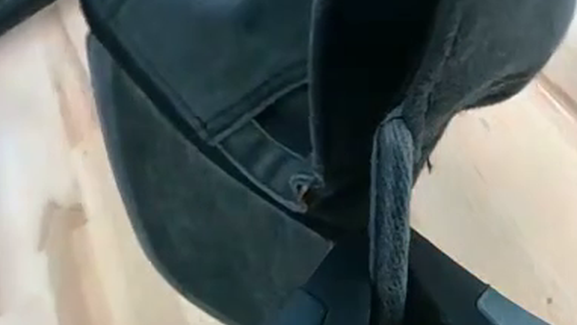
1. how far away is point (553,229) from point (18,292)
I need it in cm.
around 32 cm
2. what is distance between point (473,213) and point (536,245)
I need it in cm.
around 3 cm
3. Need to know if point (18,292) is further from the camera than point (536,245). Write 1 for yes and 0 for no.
1
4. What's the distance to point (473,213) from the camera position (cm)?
around 24 cm
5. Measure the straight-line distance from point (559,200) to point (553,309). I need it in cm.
around 5 cm
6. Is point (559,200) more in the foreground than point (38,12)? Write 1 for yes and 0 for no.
1
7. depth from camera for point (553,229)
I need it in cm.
around 22 cm
